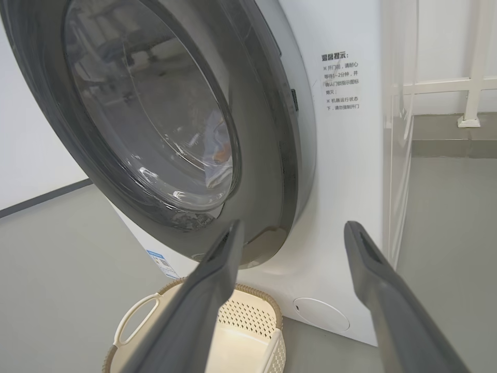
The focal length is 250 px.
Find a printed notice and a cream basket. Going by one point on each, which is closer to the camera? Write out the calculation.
Printed notice: at (340, 75), depth ≈ 20.2 cm
Cream basket: at (246, 350), depth ≈ 49.5 cm
Compare the depths: 20.2 < 49.5
Answer: printed notice
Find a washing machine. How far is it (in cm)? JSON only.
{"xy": [242, 78], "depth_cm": 18.8}
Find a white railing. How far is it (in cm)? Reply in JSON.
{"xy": [476, 83], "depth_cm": 75.3}
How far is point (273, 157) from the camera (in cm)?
21.8
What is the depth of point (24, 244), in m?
1.041
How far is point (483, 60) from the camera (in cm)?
72.1
